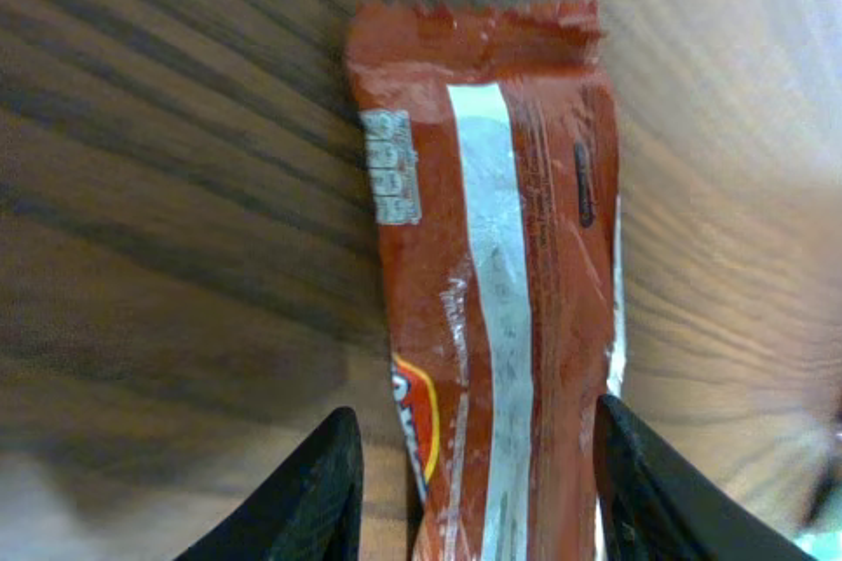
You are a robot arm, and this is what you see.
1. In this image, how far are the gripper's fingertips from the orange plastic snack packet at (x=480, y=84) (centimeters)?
6.6
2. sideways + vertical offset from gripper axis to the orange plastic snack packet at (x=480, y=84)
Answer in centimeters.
0.3 to the right, 5.5 up
